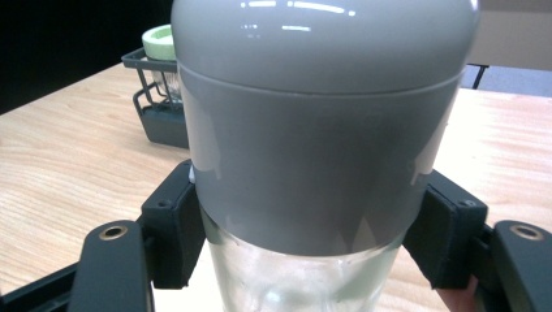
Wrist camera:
sensor-to-jar near column 323, row 139 distance: 2in.
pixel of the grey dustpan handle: Grey dustpan handle not visible.
